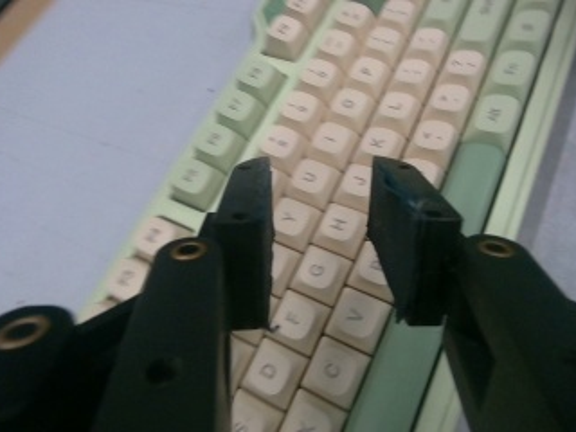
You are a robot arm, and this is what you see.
Input: I want to know how far the letter keys at (x=351, y=108) is from the camera. Measure in centimetres. A rough figure will do. Reply in plain English. Don't guess: give "can't see it" if it isn't shown.
Output: From the lens, the letter keys at (x=351, y=108) are about 16 cm away.
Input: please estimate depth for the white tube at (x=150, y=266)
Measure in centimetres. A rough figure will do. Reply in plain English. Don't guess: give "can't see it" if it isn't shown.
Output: can't see it
